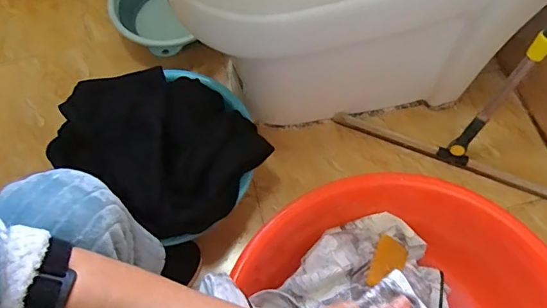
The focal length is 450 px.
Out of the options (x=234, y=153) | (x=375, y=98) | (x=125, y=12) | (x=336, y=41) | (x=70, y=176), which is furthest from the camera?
(x=125, y=12)

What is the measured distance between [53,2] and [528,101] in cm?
112.4

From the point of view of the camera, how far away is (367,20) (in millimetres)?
659

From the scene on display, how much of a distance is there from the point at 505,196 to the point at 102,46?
92.4 centimetres

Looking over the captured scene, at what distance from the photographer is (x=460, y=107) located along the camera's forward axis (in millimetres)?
968

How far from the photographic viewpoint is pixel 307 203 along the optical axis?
2.353ft

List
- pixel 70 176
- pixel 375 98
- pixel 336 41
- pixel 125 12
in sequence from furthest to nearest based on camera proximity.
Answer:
1. pixel 125 12
2. pixel 375 98
3. pixel 336 41
4. pixel 70 176

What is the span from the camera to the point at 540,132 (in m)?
0.939

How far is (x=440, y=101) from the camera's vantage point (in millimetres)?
965

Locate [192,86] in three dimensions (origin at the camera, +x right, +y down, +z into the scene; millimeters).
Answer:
(-145, -121, 812)

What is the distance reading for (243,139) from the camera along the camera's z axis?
79.4 cm

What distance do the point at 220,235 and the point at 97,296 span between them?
21.61 inches

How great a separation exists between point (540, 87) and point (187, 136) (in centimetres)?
71.7

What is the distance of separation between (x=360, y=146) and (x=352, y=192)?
0.734 ft

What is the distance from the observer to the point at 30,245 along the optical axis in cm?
31.1

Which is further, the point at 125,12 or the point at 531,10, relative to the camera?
the point at 125,12

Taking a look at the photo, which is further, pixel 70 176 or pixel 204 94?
pixel 204 94

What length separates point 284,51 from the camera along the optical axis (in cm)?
69.3

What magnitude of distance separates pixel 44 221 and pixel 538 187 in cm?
87.0

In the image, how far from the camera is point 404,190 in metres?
0.735

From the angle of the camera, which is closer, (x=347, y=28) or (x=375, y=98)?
(x=347, y=28)

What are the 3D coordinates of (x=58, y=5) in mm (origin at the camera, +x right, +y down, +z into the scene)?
(-525, -362, 1105)

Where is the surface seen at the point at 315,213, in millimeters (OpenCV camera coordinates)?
(68, 97, 738)
